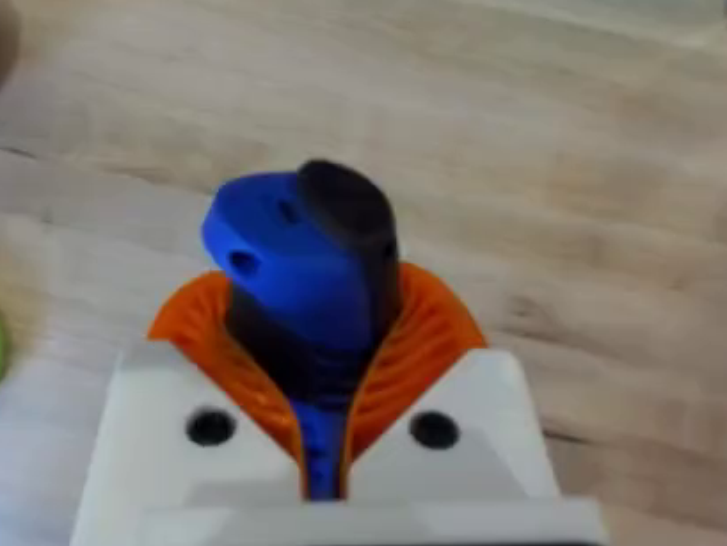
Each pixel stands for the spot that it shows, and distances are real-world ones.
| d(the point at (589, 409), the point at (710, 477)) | 9.0 cm. |
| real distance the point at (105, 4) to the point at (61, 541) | 39.4 cm. |
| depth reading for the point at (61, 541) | 41.8 cm. |
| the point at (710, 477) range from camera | 46.3 cm. |
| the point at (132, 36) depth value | 48.3 cm. |
